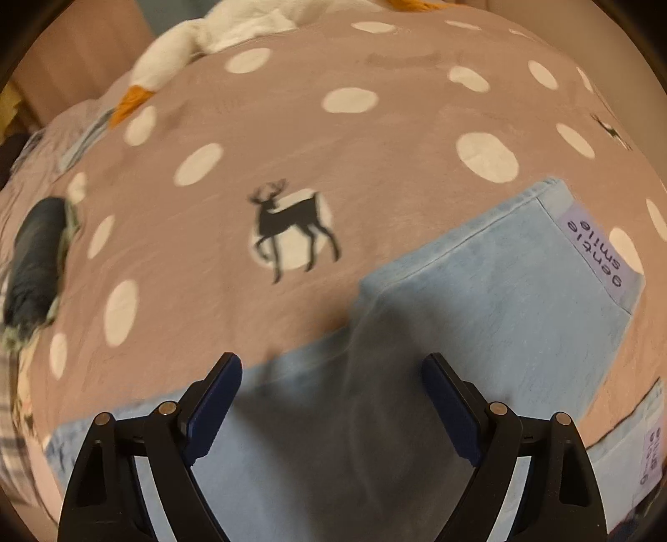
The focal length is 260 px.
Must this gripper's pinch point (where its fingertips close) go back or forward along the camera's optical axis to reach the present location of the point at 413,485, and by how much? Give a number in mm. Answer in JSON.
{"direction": "back", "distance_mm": 24}

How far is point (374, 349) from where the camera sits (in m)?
0.131

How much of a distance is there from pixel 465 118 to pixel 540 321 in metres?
0.230

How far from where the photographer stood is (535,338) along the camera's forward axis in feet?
0.368

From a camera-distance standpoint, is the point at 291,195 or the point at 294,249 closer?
the point at 294,249

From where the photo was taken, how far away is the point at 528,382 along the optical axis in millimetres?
103

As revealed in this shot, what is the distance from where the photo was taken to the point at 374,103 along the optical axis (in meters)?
0.242

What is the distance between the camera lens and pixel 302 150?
226 mm

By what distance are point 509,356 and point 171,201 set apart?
334mm

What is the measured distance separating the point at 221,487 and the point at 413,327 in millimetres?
154

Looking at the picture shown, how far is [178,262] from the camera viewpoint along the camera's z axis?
202 mm

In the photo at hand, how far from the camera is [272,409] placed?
0.468 feet

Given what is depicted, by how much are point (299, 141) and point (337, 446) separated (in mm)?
265

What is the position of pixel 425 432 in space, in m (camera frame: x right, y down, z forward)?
(0.049, 0.077, 0.113)

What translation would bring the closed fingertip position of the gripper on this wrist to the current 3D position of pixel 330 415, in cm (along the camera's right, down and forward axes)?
(-0.3, 3.8, 0.7)

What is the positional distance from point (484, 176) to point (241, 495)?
0.987 feet

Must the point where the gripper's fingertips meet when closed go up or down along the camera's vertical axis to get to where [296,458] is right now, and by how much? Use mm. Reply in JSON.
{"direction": "down", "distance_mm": 66}

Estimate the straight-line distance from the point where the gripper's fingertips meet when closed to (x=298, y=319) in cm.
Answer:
4.4

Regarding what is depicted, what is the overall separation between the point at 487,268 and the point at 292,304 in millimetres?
126

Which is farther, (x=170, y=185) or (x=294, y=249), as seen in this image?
(x=170, y=185)

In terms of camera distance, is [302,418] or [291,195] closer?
[302,418]

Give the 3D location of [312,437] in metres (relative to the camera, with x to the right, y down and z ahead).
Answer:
(-0.012, 0.089, 0.133)

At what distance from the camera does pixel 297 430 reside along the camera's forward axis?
136 millimetres

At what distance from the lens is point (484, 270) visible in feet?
0.439

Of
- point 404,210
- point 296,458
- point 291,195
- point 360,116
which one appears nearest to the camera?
point 296,458

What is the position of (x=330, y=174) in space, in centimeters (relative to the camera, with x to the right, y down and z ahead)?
(-0.2, -9.5, 20.6)

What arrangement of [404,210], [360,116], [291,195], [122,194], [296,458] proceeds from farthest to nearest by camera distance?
1. [122,194]
2. [360,116]
3. [291,195]
4. [404,210]
5. [296,458]
